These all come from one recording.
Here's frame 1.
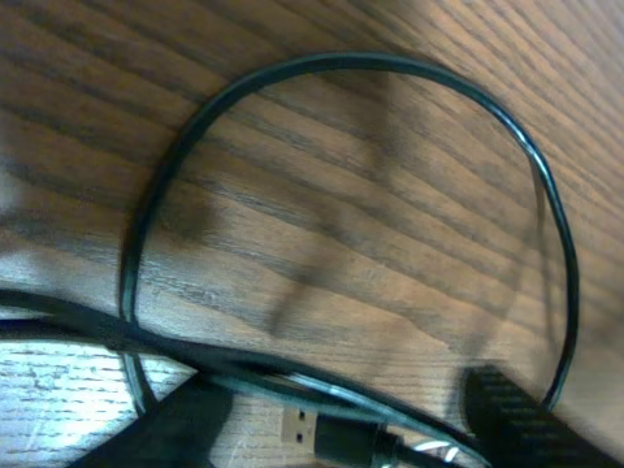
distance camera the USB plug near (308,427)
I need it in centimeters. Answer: 13.0 cm
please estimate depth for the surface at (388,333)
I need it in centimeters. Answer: 16.0 cm
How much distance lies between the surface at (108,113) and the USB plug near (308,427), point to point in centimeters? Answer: 10.3 cm
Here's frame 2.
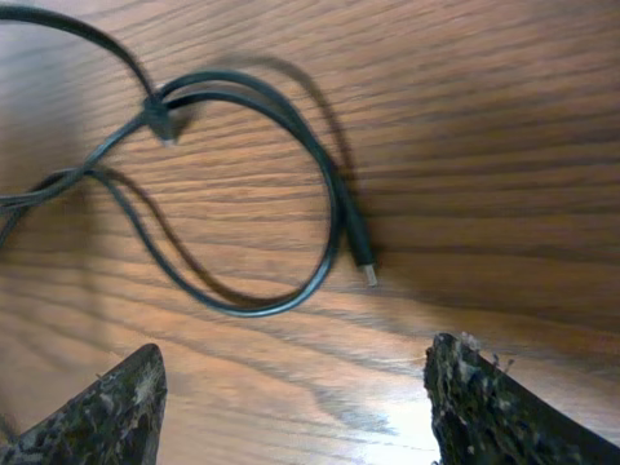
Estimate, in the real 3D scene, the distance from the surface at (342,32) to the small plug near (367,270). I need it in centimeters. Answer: 9.3 cm
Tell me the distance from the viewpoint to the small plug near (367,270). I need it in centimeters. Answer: 15.0 cm
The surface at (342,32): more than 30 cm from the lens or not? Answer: no
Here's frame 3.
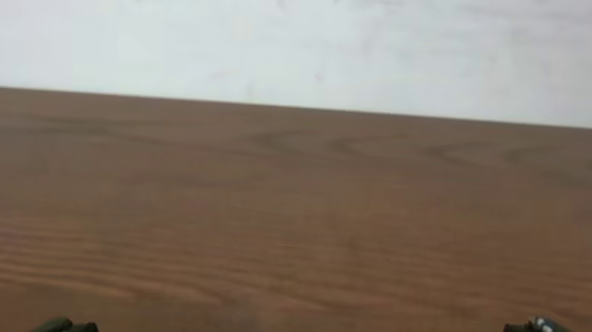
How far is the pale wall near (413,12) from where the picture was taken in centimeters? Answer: 54.7 cm
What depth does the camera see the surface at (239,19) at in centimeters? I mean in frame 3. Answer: 55.9 cm
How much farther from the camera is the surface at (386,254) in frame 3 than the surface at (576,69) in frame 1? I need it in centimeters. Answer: 21.2 cm
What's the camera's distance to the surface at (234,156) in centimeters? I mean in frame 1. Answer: 11.6 cm
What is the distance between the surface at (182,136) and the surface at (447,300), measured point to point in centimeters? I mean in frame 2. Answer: 14.1 cm
